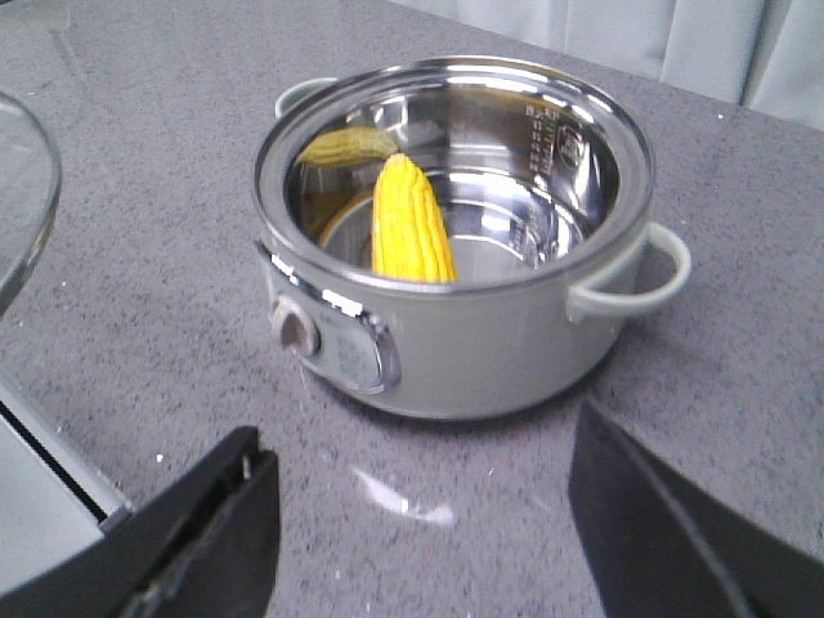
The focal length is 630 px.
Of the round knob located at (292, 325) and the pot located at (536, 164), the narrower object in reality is the round knob.
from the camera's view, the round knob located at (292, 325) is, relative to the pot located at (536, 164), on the left.
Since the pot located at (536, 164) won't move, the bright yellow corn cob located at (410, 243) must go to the right in the image to meet it.
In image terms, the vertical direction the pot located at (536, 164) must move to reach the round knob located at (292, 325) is down.
